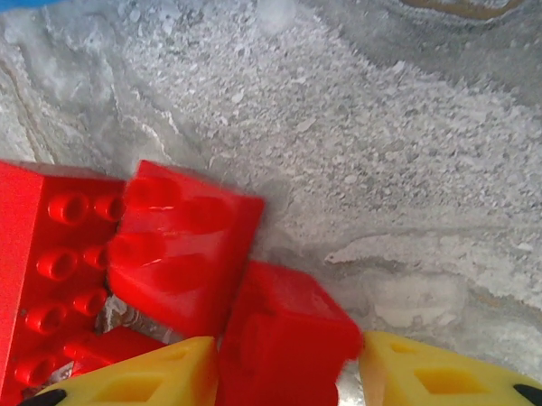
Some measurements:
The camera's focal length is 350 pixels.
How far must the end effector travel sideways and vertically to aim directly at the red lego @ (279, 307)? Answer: left 0.2 centimeters, up 2.4 centimeters
